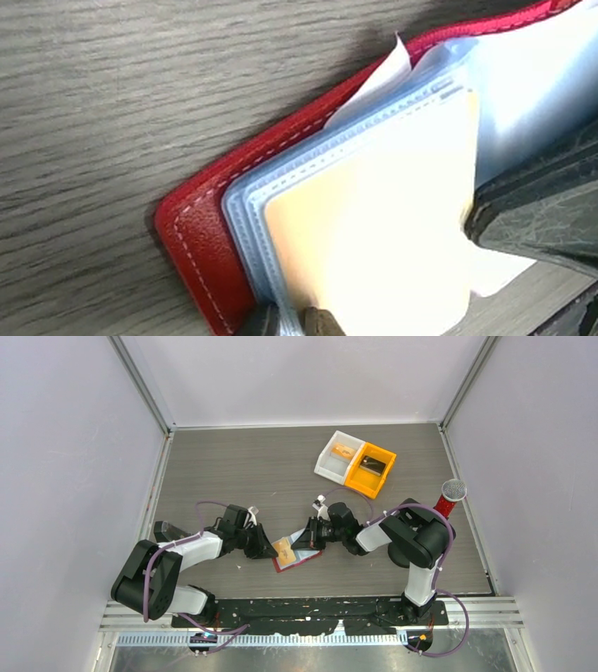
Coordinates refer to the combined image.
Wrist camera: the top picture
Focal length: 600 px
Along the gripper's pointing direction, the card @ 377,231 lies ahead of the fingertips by 14 millimeters.
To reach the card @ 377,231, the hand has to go right.
